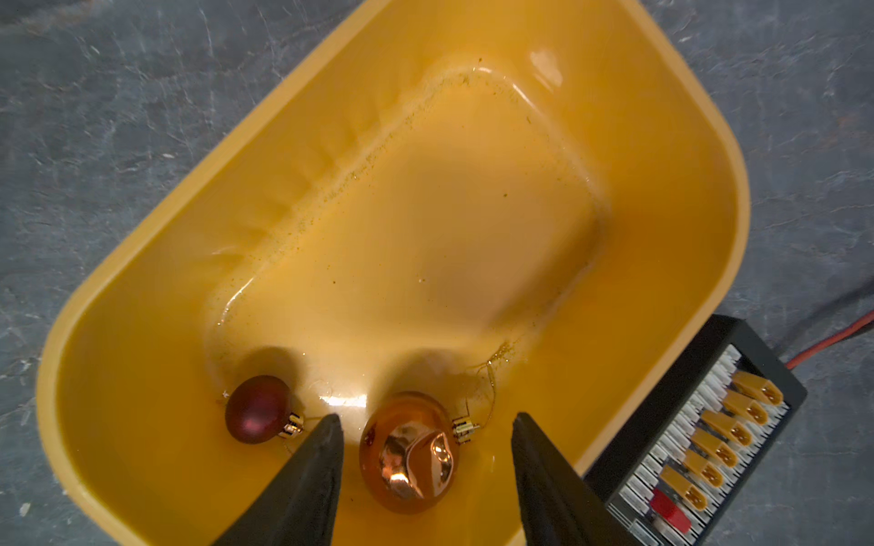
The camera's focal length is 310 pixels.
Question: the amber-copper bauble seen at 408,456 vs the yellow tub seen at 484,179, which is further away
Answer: yellow tub

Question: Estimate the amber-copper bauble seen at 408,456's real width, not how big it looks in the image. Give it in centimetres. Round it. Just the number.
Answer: 4

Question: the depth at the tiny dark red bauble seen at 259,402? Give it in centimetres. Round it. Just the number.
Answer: 14

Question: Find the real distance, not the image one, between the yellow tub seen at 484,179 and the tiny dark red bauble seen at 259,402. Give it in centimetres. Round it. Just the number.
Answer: 16

